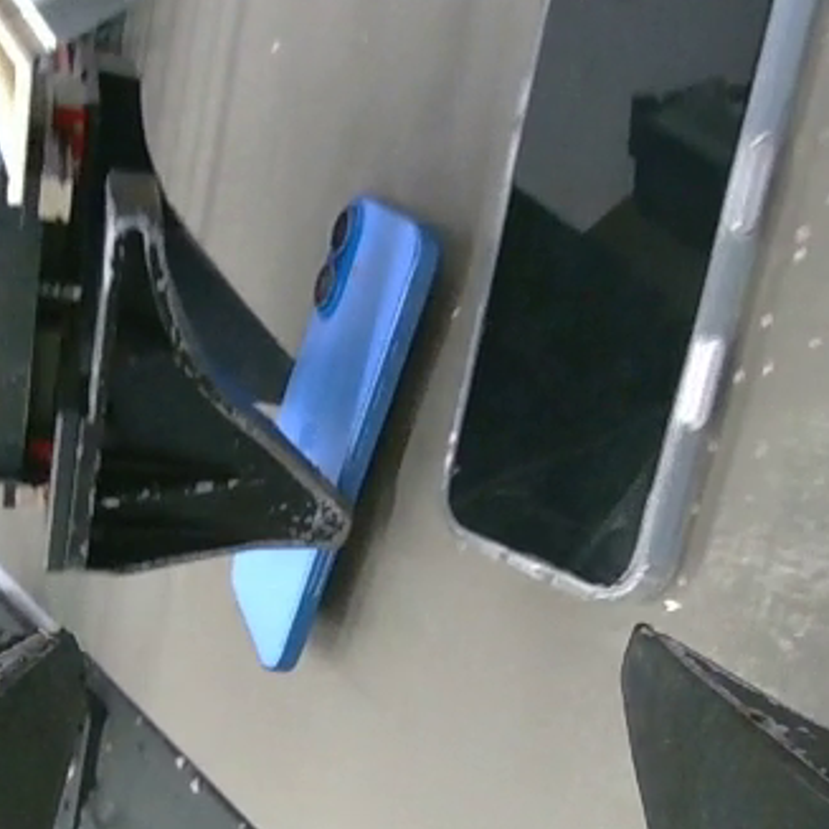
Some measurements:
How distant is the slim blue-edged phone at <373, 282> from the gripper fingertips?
6.7 inches away.
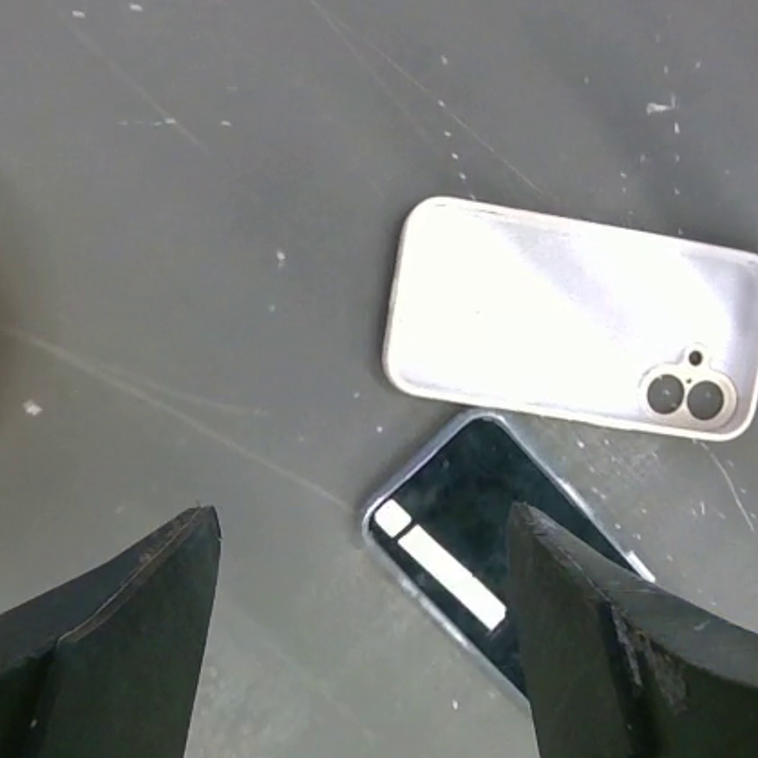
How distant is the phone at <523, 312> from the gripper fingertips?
6.5 inches away.
